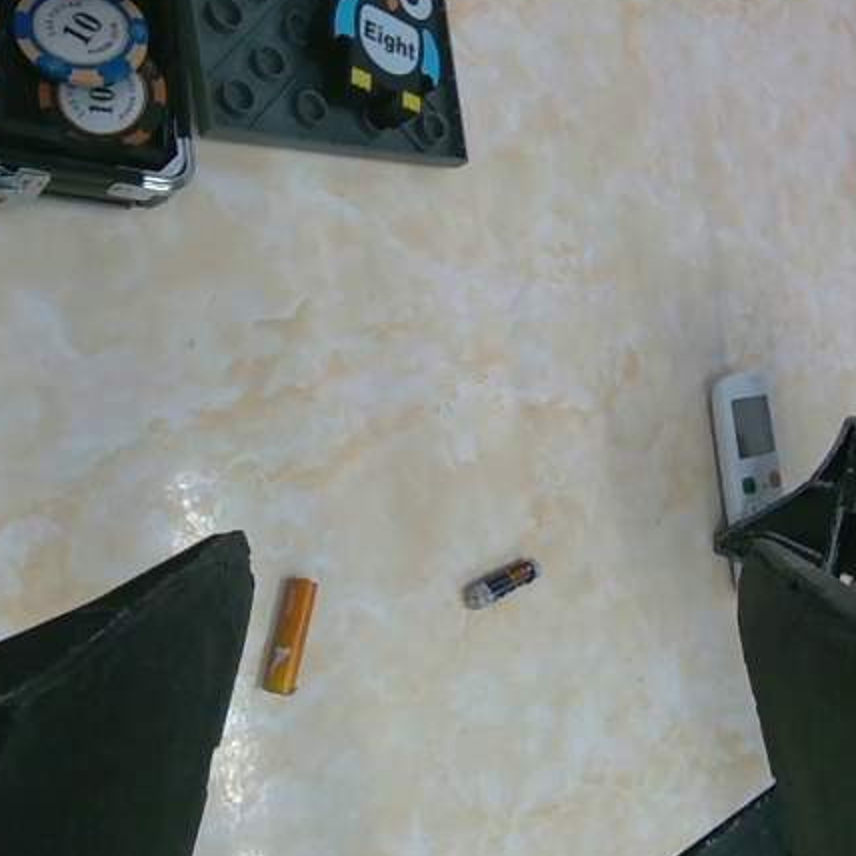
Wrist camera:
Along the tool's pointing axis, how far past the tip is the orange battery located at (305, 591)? 0.092 m
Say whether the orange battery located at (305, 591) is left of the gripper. yes
